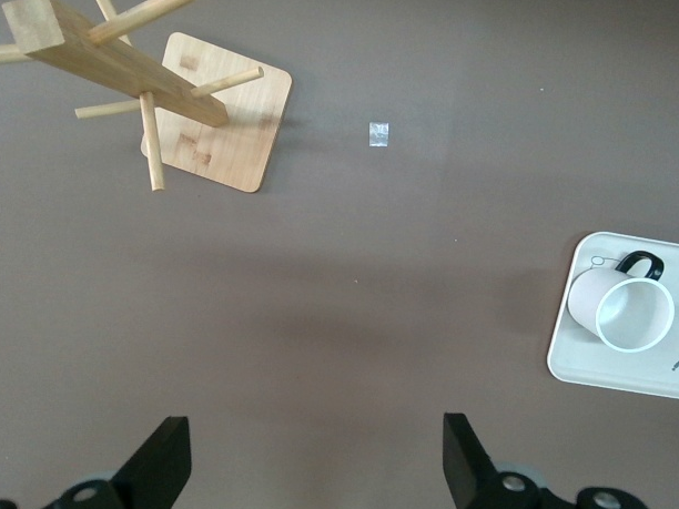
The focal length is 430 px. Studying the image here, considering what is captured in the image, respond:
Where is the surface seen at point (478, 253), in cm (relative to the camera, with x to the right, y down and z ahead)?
(19.2, -0.1, 58.8)

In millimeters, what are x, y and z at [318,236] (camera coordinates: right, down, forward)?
(-28, -24, 587)

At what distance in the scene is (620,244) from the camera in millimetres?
583

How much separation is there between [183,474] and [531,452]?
0.646m

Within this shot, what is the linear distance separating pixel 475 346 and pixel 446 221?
187 millimetres

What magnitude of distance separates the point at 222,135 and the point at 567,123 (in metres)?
0.451

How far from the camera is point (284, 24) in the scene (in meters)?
0.542

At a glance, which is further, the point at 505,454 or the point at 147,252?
the point at 505,454

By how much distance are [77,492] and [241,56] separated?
54.0 cm

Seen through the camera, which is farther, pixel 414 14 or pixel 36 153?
pixel 36 153

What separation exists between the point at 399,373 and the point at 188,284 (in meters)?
0.326

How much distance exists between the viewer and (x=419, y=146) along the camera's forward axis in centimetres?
56.5

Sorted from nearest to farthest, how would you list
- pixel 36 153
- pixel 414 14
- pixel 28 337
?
pixel 414 14 → pixel 36 153 → pixel 28 337

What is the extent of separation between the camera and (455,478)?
13.0cm

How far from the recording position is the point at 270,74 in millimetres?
546

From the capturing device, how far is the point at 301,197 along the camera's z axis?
1.897 ft

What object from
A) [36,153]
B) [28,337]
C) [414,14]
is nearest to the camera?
[414,14]

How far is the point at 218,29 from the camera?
545 mm

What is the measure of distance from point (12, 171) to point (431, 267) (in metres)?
0.577

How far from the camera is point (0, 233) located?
59.2 cm

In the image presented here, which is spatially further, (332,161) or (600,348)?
(600,348)

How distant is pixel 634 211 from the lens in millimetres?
577

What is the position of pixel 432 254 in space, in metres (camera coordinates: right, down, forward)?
(0.127, 0.000, 0.589)
